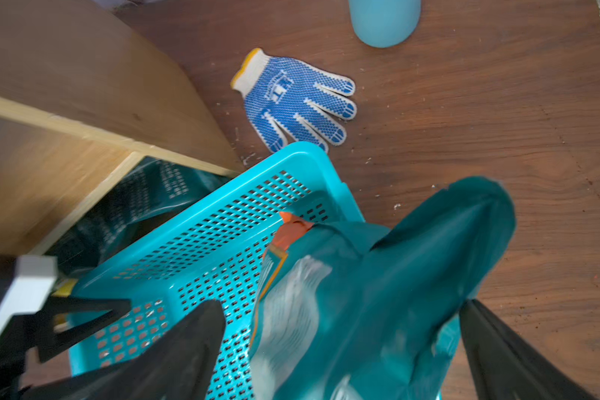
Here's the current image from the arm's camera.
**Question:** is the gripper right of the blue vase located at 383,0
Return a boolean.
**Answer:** False

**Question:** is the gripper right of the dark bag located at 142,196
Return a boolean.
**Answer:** True

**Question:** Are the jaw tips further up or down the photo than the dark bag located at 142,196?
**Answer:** Down

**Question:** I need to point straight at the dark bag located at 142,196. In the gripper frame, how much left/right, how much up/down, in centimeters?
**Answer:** 24.2 centimeters left, 7.4 centimeters down

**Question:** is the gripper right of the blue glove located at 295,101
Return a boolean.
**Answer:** True

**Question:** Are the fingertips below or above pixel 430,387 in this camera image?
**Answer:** Above

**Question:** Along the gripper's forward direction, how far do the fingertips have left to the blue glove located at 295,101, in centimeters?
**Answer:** 33.1 centimeters

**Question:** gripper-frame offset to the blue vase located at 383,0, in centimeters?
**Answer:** 5.3 centimeters right, 12.7 centimeters up, 29.3 centimeters forward

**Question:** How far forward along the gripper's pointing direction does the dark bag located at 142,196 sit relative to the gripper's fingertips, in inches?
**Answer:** 8.1 inches

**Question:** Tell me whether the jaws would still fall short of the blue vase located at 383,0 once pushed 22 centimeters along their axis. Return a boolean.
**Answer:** True

